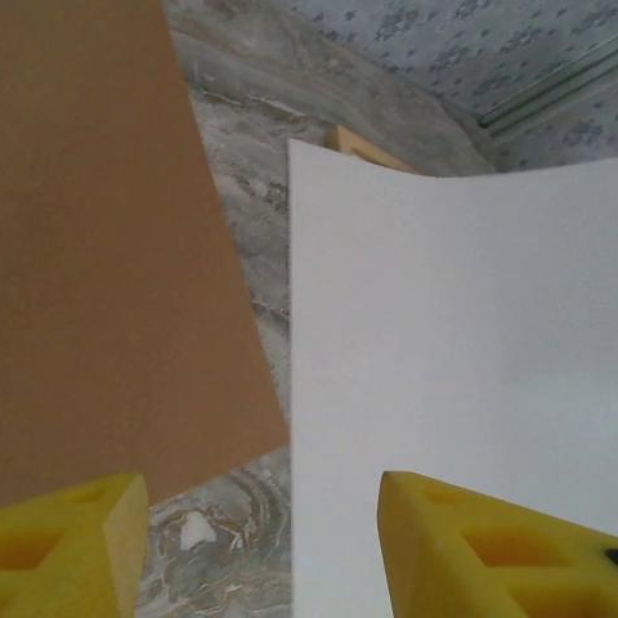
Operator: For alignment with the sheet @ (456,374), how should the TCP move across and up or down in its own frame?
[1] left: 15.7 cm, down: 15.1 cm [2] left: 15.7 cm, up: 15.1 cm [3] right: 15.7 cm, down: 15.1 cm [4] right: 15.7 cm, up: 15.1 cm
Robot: 3
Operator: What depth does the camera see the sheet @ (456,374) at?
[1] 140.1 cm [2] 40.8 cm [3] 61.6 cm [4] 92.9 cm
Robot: 2
